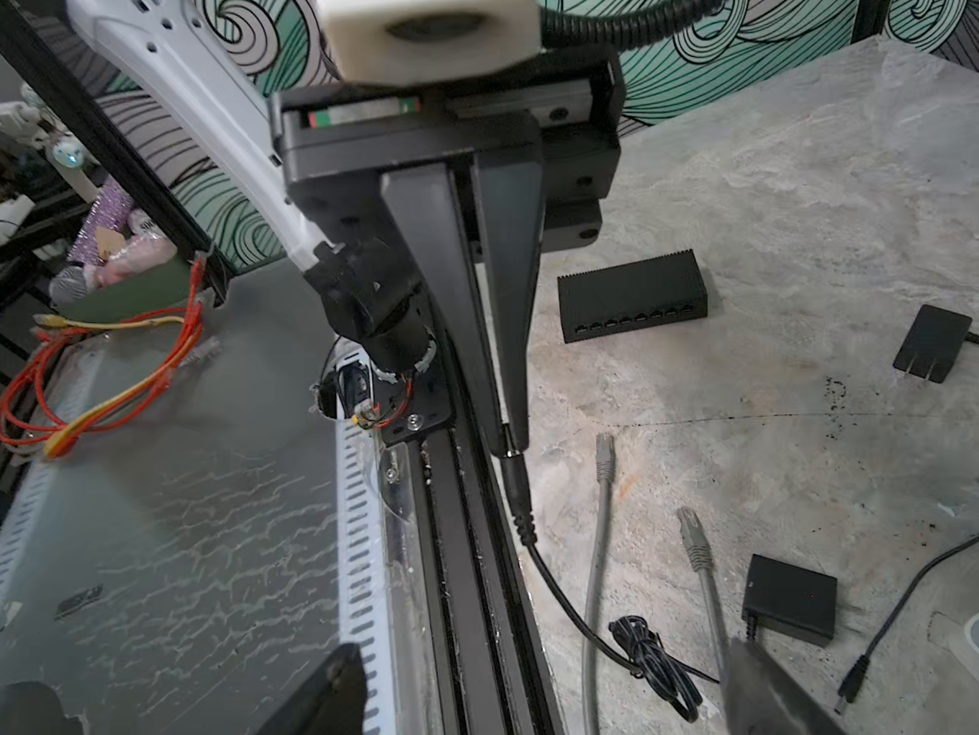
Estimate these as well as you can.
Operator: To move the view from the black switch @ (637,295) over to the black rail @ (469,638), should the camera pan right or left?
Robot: left
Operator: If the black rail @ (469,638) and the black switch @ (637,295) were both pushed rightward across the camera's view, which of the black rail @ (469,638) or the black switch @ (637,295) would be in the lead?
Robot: the black switch
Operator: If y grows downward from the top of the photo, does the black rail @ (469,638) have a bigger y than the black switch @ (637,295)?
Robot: yes
